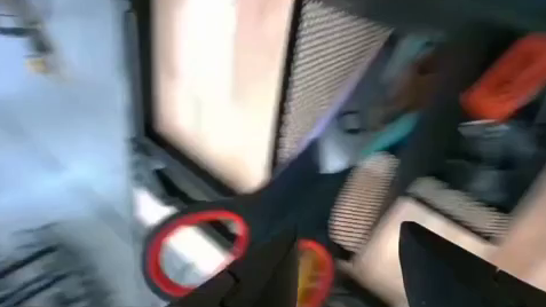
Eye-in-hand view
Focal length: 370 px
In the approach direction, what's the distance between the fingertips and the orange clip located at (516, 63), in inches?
Approximately 3.2 in

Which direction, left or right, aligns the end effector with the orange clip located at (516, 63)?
Right

